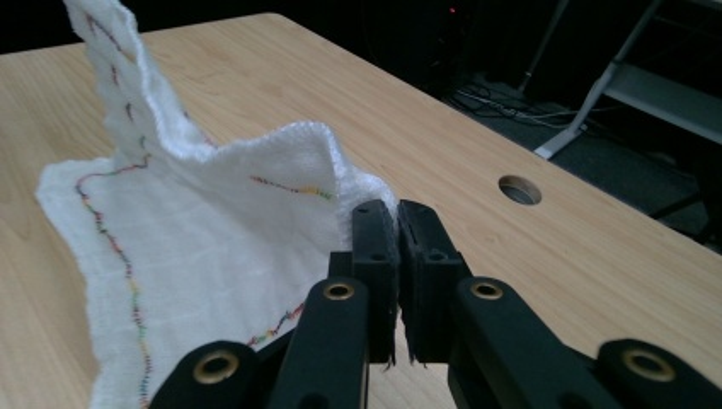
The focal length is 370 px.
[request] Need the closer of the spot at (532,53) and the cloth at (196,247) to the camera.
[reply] the cloth at (196,247)
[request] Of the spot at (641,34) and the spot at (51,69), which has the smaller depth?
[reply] the spot at (51,69)
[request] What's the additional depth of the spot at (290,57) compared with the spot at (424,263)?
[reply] 48.1 cm
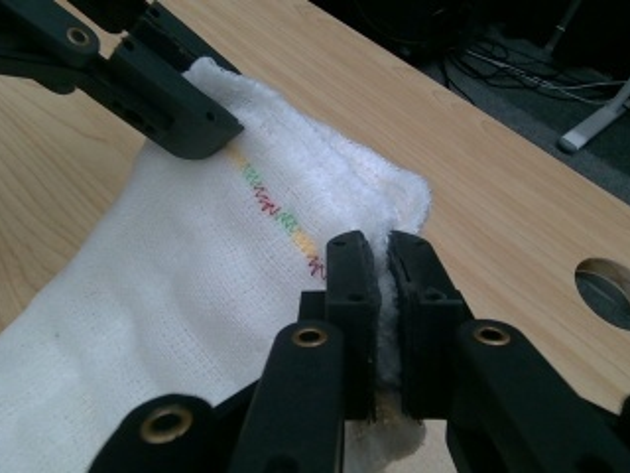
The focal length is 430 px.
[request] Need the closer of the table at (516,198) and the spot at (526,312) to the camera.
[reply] the spot at (526,312)
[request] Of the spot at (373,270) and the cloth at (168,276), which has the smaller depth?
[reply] the spot at (373,270)
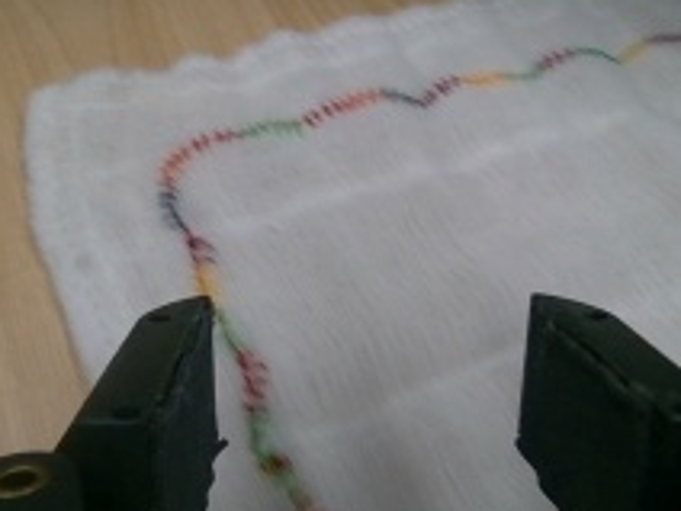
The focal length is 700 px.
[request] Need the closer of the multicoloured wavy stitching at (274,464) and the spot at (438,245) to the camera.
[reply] the multicoloured wavy stitching at (274,464)
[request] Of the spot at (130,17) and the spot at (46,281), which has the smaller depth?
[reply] the spot at (46,281)
